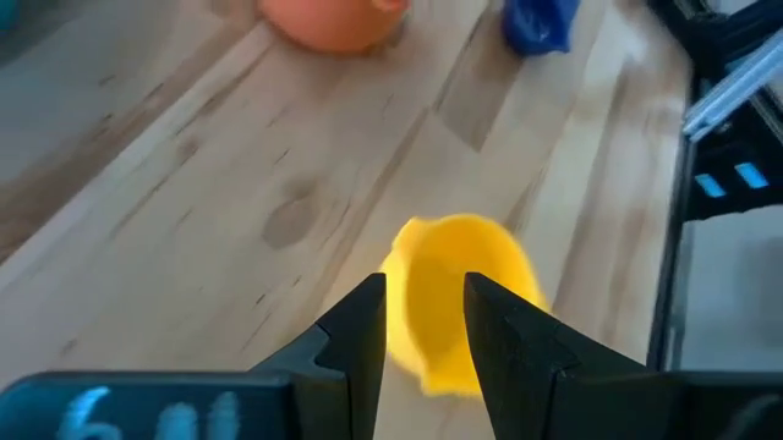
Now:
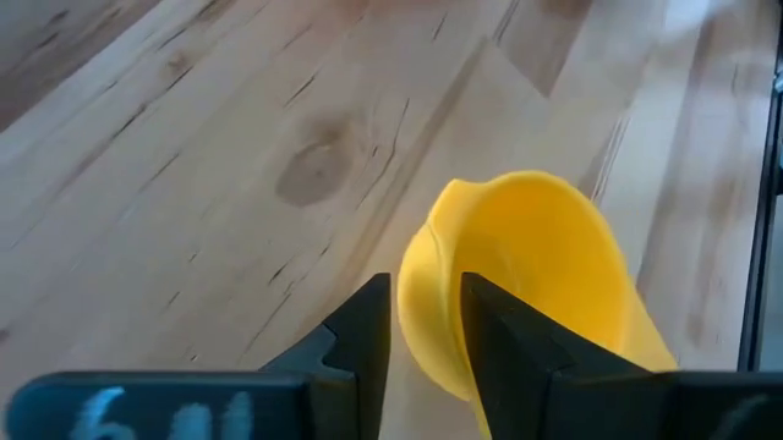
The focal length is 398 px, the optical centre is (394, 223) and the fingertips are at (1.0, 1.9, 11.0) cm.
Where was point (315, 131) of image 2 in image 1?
[290, 190]
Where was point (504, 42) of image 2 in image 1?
[442, 110]
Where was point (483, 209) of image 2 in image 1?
[431, 243]
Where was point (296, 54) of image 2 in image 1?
[276, 132]
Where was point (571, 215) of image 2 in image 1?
[498, 249]
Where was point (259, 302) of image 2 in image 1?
[246, 322]
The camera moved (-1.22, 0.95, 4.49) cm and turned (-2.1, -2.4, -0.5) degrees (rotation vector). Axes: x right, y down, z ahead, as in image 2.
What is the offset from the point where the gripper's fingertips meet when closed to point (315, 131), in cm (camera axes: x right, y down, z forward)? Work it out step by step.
Match in image 1: (290, 190)
Lens distortion: small
Without the rotation = (290, 190) rotated by (2.1, 2.4, 0.5) degrees = (308, 175)
Parallax in y = 175 − 131 = 44 px
Pixels from centre = 175 − 223 = -48 px
Depth = (focal length × move down − pixels from centre × move ahead) ÷ parallax = (398 × 0.95 − (-48) × 4.49) ÷ 44 = (378.1 − (-215.52)) ÷ 44 = 593.62 ÷ 44 = 13.5 cm
Right of the camera = (x − centre x) × depth ÷ focal length = (315 − 394) × 13.5 ÷ 398 = -2.7 cm
Down from the camera = (y − centre y) × depth ÷ focal length = (131 − 223) × 13.5 ÷ 398 = -3.1 cm
Offset = (right, down, depth) − fingertips = (-2.7, -3.1, 13.5) − (1.0, 1.9, 11.0) = (-3.7, -5.0, 2.5) cm
Is that point where the fingertips would close? no
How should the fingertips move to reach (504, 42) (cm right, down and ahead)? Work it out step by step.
Match in image 1: (442, 110)
Lens distortion: small
Without the rotation = (442, 110) rotated by (2.1, 2.4, 0.5) degrees = (461, 94)
Parallax in y = 94 − 42 = 52 px
Pixels from centre = 94 − 223 = -129 px
Depth = (focal length × move down − pixels from centre × move ahead) ÷ parallax = (398 × 0.95 − (-129) × 4.49) ÷ 52 = (378.1 − (-579.21)) ÷ 52 = 957.31 ÷ 52 = 18.4 cm
Right of the camera ≈ 5.2 cm
Down from the camera ≈ -8.5 cm
Offset = (right, down, depth) − fingertips = (5.2, -8.5, 18.4) − (1.0, 1.9, 11.0) = (4.2, -10.4, 7.4) cm
Is that point where the fingertips would close? no
